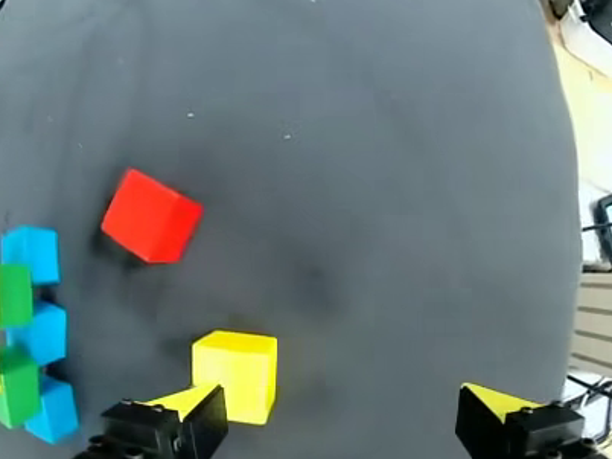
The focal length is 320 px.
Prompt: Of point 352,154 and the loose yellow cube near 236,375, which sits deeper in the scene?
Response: point 352,154

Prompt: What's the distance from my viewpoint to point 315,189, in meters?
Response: 0.149

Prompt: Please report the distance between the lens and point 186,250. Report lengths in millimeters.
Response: 148

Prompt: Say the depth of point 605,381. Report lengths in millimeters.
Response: 474

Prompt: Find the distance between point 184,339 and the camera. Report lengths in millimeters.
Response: 142

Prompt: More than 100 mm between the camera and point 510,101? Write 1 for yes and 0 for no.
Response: 1

